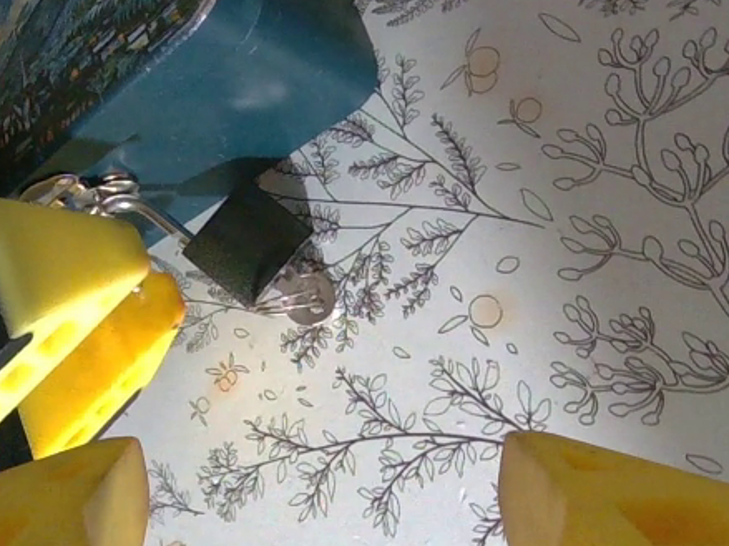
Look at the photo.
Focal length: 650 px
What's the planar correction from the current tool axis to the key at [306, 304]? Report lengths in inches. 0.1 inches left, 1.6 inches down
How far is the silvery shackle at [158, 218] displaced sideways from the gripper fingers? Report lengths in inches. 1.9 inches left
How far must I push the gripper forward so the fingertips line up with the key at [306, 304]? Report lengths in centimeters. Roughly 10.7 centimeters
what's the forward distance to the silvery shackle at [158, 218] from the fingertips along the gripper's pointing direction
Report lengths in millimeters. Roughly 116 millimeters
